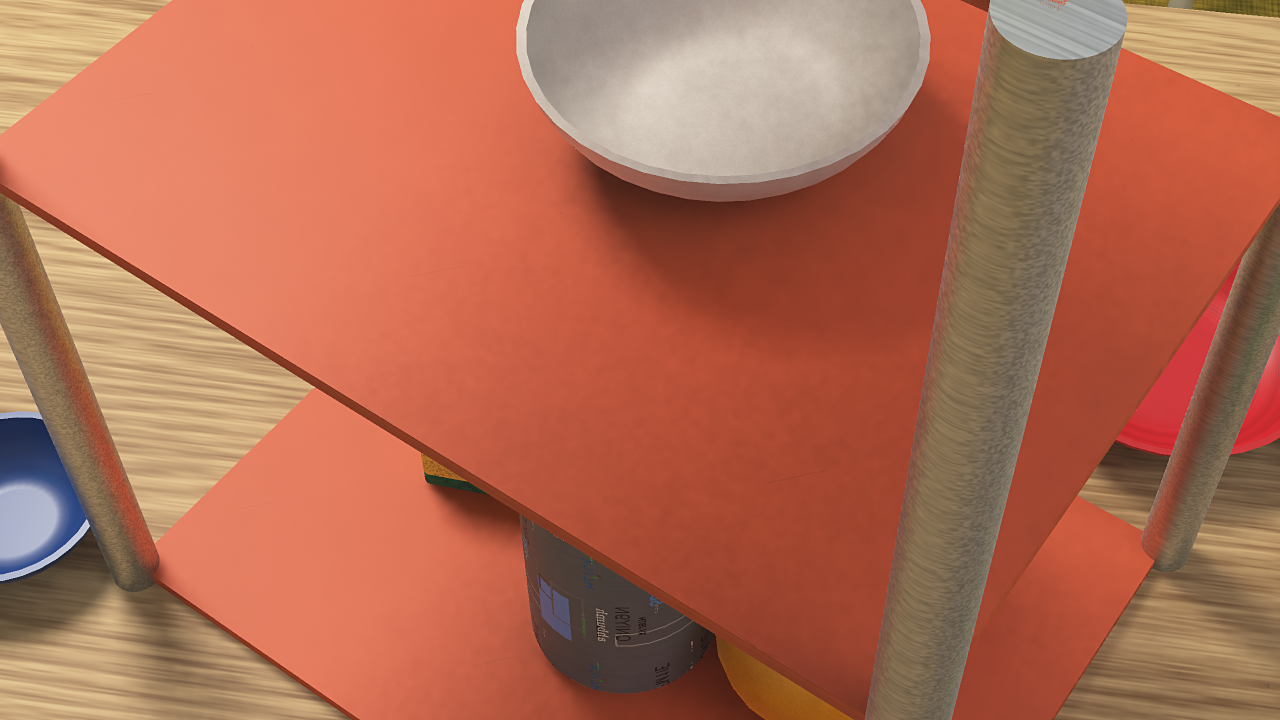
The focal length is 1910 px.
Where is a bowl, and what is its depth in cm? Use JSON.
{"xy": [723, 86], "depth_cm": 59.8}
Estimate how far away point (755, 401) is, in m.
0.528
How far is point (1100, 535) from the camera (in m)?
0.776
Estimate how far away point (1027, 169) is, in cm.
29.2
